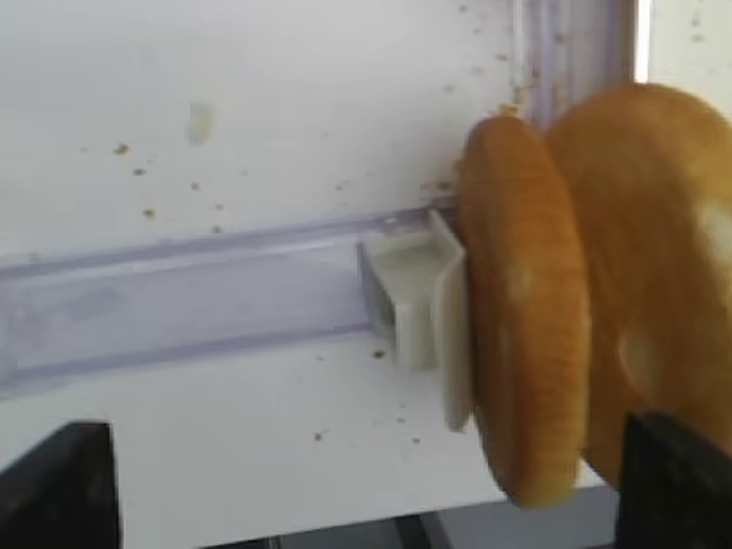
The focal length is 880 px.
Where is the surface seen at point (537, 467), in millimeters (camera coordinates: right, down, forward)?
(33, 37, 170)

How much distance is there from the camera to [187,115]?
0.736 ft

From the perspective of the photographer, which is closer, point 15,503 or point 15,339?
point 15,503

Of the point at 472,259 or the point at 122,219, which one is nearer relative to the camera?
the point at 472,259

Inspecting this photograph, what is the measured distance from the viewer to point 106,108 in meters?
0.221

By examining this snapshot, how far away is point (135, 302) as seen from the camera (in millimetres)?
239

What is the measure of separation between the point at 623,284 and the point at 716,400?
32mm

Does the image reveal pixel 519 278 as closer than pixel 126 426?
Yes

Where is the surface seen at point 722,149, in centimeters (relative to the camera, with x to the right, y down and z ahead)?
(6.5, -2.3, 16.2)

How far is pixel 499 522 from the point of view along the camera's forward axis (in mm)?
550

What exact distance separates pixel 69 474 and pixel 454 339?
0.109 meters

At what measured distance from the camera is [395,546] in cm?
66.6

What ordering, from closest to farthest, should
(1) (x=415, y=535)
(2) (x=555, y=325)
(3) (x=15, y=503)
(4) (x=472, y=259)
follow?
(3) (x=15, y=503)
(2) (x=555, y=325)
(4) (x=472, y=259)
(1) (x=415, y=535)

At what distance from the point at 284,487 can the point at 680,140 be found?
159mm

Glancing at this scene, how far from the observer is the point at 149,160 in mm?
227

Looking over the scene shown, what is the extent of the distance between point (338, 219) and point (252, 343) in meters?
0.043

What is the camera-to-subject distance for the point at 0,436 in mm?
248

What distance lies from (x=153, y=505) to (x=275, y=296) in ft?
0.248

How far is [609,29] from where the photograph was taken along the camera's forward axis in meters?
0.228

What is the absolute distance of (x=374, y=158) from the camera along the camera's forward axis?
23.5 centimetres

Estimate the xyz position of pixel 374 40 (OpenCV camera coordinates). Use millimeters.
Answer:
(2, -60, 224)

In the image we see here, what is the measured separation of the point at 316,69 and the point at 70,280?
0.086 meters

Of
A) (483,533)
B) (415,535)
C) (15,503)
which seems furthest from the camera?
(415,535)
